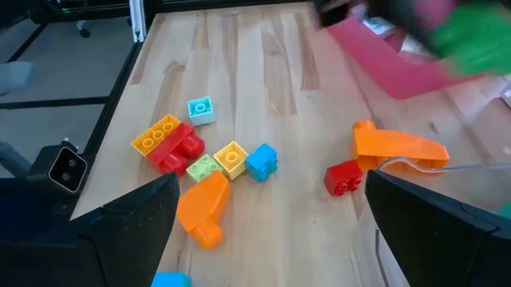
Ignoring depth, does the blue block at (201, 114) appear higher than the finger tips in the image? Yes.
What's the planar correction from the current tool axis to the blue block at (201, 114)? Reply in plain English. It's 8.2 centimeters left and 3.2 centimeters down in the gripper's frame.
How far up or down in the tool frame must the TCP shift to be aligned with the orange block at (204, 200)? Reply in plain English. It's 9.2 centimeters down in the gripper's frame.
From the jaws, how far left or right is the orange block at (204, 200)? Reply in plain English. 6.1 centimeters left, roughly.
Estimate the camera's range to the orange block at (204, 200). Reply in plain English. 26.3 centimeters.
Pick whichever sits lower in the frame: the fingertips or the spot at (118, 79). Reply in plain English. In the frame, the fingertips appear lower than the spot at (118, 79).
